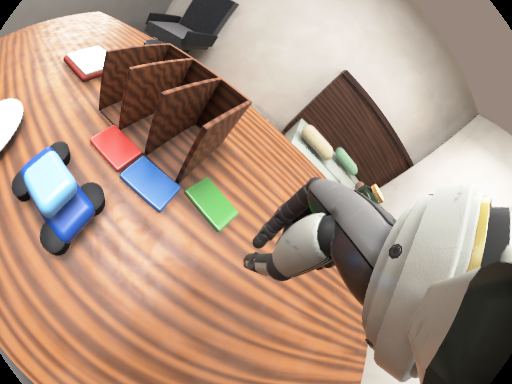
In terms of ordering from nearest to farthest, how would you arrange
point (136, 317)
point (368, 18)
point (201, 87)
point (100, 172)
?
point (136, 317), point (100, 172), point (201, 87), point (368, 18)

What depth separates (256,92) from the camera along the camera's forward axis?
2128 mm

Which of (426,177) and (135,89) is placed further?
(426,177)

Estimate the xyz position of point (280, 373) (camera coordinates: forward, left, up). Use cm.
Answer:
(20.0, -4.2, -31.2)

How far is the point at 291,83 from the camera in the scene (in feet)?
6.29

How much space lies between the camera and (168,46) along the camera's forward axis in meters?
0.27

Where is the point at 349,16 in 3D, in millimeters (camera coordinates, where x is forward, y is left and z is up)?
(1140, -1028, 1929)

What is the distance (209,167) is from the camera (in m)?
0.35

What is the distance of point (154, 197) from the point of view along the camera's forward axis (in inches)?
9.52

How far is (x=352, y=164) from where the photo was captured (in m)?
1.73

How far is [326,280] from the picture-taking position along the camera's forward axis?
1.260 ft

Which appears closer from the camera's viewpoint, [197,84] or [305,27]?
[197,84]

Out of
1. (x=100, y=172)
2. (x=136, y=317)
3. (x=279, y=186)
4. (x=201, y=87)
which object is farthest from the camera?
(x=279, y=186)

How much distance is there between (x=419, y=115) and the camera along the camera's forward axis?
4.893ft

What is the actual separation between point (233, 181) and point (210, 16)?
2.41 metres

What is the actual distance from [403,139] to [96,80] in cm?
280.0

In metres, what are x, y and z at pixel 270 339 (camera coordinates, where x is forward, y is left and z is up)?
(0.234, -0.024, -0.245)

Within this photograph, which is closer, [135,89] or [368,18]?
[135,89]

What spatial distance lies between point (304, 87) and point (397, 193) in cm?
165.3

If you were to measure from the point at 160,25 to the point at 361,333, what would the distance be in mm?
2787

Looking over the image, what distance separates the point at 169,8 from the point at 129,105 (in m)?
3.08

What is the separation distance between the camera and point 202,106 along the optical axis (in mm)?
330

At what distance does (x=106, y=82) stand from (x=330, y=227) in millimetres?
386
